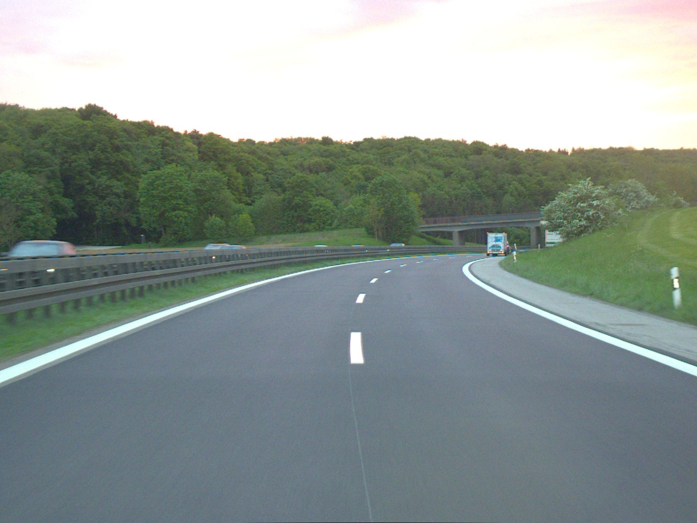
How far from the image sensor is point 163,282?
34.3 meters

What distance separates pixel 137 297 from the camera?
33.2 metres

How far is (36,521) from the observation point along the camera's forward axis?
8045 millimetres

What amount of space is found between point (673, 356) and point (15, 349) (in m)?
8.52

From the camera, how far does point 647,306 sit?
33.1m

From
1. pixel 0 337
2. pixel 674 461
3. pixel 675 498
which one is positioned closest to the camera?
pixel 675 498

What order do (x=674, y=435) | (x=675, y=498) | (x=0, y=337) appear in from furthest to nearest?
1. (x=0, y=337)
2. (x=674, y=435)
3. (x=675, y=498)

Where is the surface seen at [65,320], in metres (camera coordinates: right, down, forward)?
(-4.59, 0.96, 24.25)

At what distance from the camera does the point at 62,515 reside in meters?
8.19

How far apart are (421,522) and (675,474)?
250 cm

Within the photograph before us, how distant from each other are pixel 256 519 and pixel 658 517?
225 cm

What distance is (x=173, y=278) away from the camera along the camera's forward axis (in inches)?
1431

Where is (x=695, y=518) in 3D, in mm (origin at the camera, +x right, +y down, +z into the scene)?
(1924, 1414, 8261)

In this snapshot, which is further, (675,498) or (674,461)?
(674,461)

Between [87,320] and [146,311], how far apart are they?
14.6 feet

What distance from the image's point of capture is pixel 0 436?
37.0ft

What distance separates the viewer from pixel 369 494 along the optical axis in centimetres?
907

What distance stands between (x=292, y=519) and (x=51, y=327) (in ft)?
49.6

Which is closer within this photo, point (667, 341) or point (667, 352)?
point (667, 352)

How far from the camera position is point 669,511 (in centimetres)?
852

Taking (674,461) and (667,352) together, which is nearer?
(674,461)

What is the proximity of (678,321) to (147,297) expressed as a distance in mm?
12498

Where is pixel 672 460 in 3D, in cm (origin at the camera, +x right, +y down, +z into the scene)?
(229, 139, 1053)
